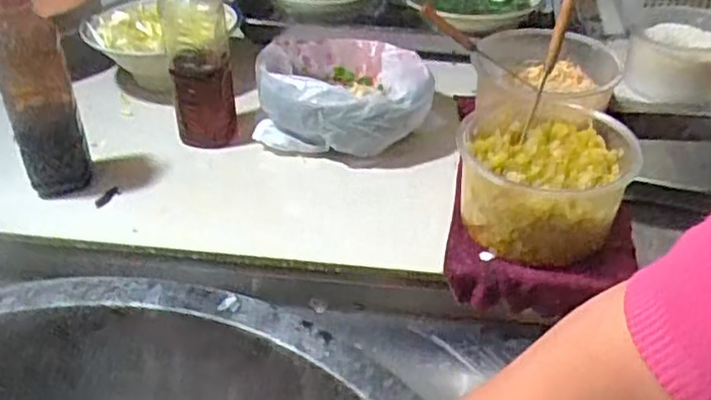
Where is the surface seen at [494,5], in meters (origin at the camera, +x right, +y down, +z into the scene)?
(0.209, -0.293, 1.036)

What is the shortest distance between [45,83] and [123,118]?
19.1 cm

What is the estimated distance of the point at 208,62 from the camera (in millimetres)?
713

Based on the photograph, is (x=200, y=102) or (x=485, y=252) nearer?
(x=485, y=252)

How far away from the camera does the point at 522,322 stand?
62.4cm

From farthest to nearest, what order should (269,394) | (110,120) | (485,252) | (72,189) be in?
(110,120), (72,189), (485,252), (269,394)

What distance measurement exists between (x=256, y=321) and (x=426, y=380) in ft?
0.512

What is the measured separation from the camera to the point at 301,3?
0.911m

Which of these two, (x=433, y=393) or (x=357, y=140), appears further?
(x=357, y=140)

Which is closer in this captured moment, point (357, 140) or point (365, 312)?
point (365, 312)

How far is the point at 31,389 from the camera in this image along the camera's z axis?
0.584 metres

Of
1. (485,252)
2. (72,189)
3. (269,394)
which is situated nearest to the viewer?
(269,394)

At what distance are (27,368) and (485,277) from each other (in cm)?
39.7

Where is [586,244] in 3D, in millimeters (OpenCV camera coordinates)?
(198, 38, 589)

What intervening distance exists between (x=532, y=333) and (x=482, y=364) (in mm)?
65

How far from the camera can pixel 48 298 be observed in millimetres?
578

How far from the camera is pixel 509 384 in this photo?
12.60 inches

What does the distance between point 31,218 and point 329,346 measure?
0.367 metres

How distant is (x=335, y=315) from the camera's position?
649 mm

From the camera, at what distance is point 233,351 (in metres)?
0.554

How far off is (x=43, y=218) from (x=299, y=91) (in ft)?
0.957

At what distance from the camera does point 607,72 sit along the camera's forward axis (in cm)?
83.1

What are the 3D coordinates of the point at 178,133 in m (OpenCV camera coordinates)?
(-0.196, -0.073, 0.759)
